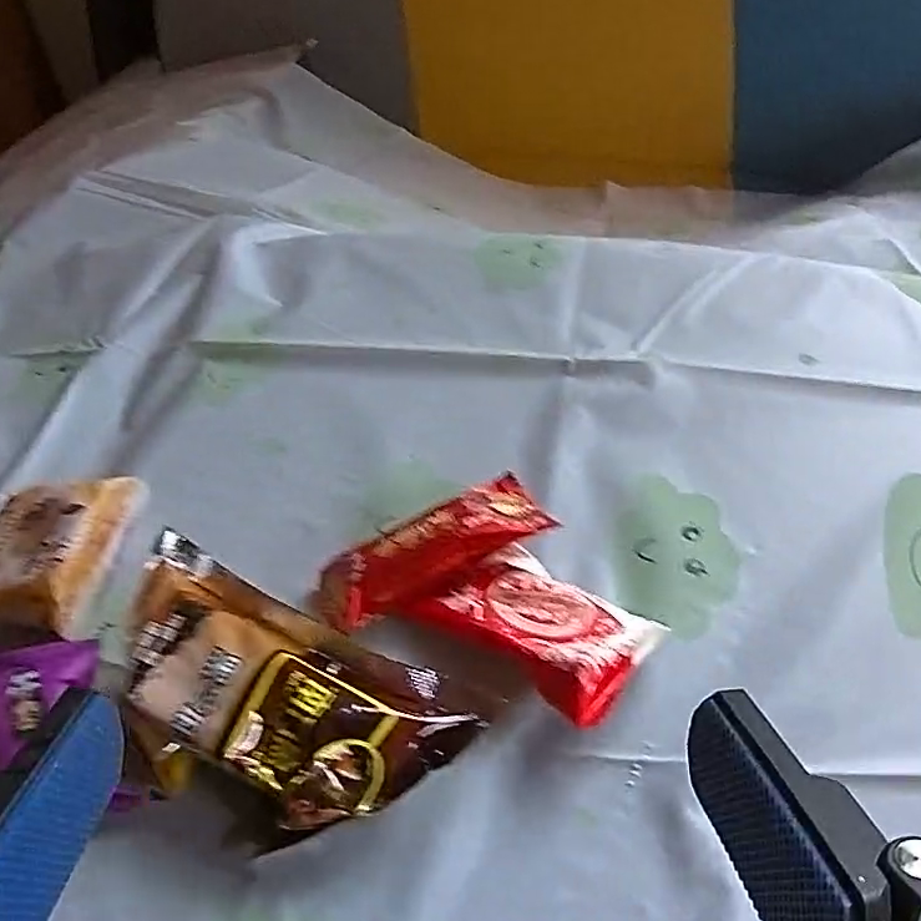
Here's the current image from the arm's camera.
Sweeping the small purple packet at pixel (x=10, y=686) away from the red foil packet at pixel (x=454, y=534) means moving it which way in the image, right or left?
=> Left
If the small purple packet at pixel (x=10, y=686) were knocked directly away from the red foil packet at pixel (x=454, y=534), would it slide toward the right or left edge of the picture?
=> Left
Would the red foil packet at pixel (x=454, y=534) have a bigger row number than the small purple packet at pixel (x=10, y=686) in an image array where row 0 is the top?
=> No
